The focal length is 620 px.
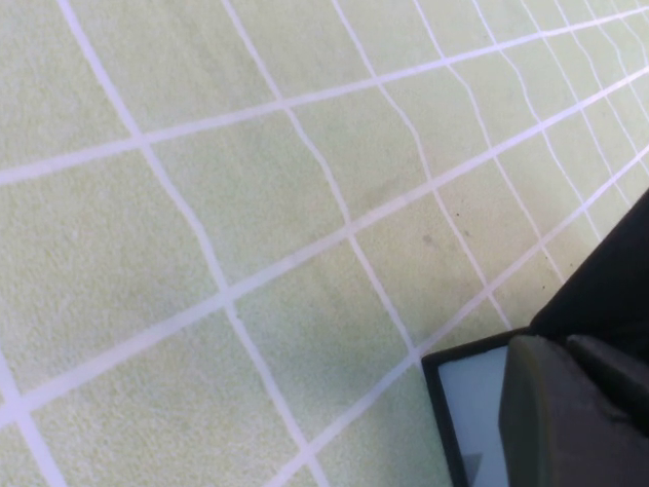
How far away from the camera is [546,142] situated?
0.270m

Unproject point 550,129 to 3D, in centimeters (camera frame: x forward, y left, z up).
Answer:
(27.7, -10.0, 5.0)

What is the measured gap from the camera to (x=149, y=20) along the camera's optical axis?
0.152 metres

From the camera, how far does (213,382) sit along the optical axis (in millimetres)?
129

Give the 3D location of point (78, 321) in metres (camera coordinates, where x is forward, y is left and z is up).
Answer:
(0.114, 0.045, -0.014)

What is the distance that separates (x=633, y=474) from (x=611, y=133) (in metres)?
0.288

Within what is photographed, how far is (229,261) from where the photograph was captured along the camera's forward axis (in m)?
0.141

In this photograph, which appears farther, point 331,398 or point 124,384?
point 331,398

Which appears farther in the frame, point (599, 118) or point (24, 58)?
point (599, 118)

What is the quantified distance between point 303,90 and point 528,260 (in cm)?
10.7

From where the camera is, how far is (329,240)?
164 millimetres

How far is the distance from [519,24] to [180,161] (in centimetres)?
21.1

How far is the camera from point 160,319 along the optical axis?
12.5cm

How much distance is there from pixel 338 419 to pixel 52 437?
0.065 metres

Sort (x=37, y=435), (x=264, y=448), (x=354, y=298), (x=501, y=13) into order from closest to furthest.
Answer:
(x=37, y=435), (x=264, y=448), (x=354, y=298), (x=501, y=13)

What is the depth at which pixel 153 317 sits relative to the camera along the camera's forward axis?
12.4cm

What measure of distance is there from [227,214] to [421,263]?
68mm

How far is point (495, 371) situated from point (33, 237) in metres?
0.114

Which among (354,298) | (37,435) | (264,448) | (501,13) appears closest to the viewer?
(37,435)

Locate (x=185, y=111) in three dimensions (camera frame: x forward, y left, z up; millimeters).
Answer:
(148, 33, 31)

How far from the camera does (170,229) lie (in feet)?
0.439

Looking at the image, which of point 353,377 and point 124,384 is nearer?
point 124,384

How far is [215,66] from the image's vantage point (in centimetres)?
16.0
